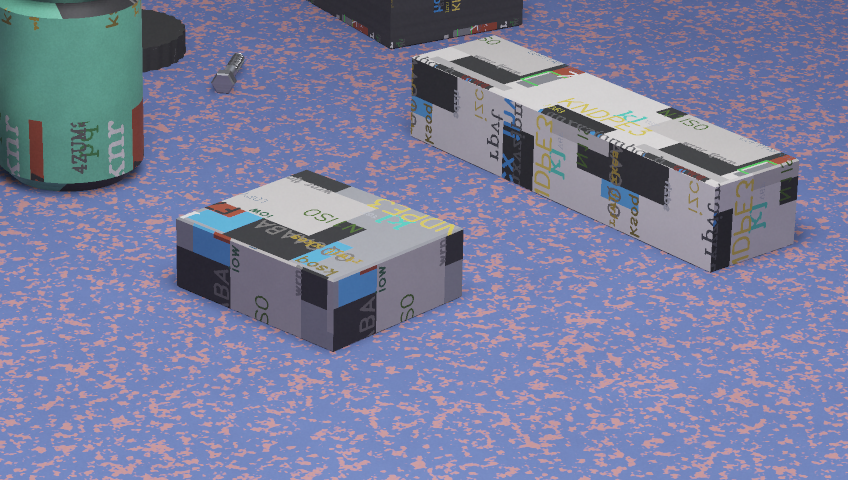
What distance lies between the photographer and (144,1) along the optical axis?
1.48 m

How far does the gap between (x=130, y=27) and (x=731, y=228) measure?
25.5cm

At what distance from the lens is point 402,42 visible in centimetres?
142.8

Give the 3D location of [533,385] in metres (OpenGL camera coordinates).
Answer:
(0.039, -0.052, -1.104)

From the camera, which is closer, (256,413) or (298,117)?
(256,413)

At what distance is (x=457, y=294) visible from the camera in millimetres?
1170

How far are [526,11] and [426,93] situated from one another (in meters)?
0.18

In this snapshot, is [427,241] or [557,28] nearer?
[427,241]

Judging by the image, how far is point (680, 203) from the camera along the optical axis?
1.20 m

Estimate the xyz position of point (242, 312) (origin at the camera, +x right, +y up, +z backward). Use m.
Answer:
(-0.068, -0.027, -1.154)

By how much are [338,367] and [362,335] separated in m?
0.02

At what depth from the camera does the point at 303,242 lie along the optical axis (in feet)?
3.76

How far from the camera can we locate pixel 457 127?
129.8 cm

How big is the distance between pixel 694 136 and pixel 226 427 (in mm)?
261

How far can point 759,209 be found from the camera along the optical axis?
120.5 centimetres

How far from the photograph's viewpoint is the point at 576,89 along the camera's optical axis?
127.7 cm

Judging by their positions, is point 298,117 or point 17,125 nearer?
point 17,125

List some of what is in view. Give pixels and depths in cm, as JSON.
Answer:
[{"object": "box", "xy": [319, 259], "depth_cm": 113.1}]
